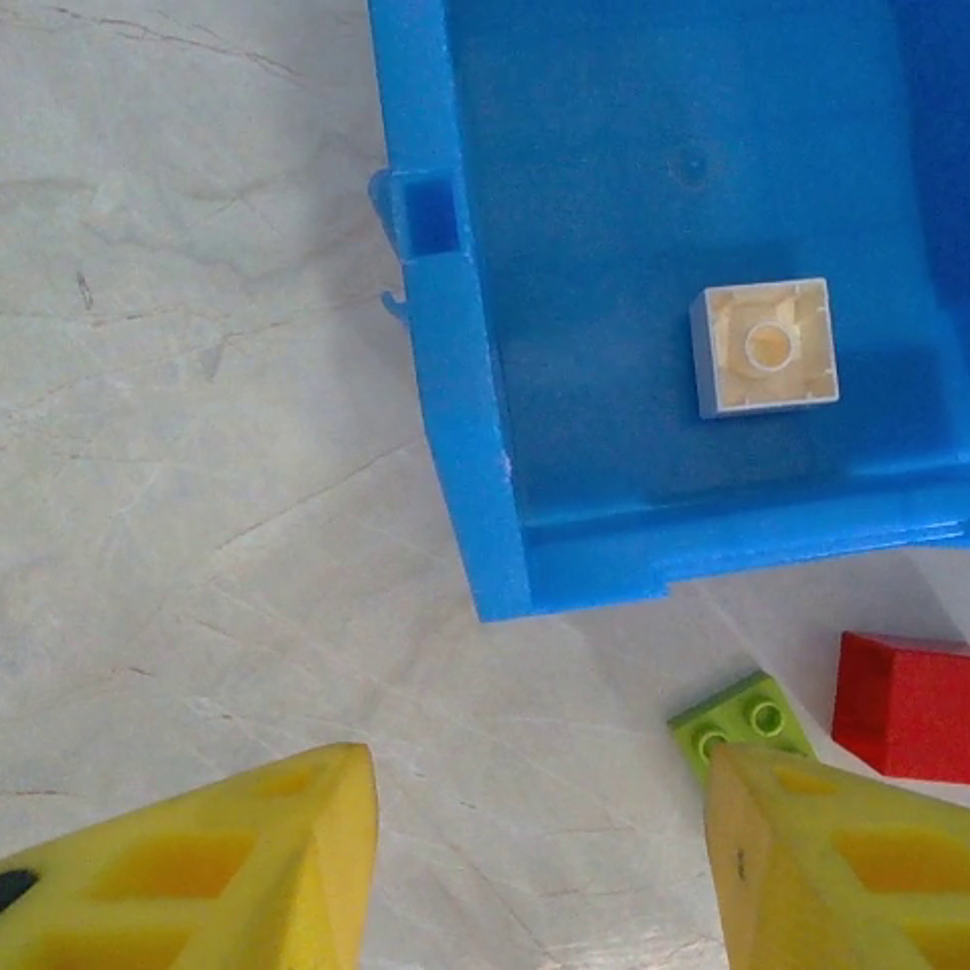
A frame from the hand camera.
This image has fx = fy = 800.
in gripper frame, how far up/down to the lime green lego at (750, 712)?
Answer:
7.4cm down
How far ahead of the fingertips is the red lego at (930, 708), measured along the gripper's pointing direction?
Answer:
8.3cm
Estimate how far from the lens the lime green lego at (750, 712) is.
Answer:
21.1cm
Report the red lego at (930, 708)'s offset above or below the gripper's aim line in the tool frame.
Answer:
6.2cm down
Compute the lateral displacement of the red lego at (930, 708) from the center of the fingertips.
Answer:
9.7cm right
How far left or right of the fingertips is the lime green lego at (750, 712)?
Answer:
5.7cm right
